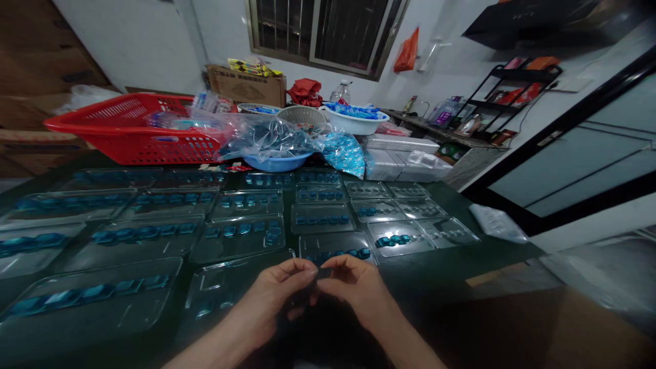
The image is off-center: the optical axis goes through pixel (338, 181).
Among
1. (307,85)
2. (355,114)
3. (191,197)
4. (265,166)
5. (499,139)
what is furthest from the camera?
(499,139)

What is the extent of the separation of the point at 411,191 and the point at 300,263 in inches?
19.95

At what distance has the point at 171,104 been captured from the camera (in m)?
0.670

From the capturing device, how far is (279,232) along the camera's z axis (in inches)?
13.81

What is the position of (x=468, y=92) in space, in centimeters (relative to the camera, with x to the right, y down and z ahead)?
(114.5, -103.9, 142.5)

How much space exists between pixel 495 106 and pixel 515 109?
0.143 meters

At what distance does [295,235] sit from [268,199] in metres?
0.159

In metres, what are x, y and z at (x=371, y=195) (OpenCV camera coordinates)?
(0.108, 0.064, 0.536)

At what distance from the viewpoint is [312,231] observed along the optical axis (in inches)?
14.53

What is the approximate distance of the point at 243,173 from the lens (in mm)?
517

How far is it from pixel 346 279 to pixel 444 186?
71.9 centimetres

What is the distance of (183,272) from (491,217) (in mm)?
781

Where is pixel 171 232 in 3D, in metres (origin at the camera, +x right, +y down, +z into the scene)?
(-0.322, 0.135, 0.313)

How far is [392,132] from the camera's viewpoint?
2.682 feet

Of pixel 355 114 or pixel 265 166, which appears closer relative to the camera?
pixel 265 166

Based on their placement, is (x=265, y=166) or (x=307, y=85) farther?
(x=307, y=85)

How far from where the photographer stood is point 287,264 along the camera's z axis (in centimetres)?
22.7

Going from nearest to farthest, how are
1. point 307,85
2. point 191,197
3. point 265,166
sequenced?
1. point 191,197
2. point 265,166
3. point 307,85

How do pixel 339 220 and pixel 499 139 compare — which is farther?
pixel 499 139

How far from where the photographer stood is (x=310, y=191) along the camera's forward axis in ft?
1.630

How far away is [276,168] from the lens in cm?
50.9

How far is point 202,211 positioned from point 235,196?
3.07 inches

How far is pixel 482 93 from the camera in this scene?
134.4 centimetres
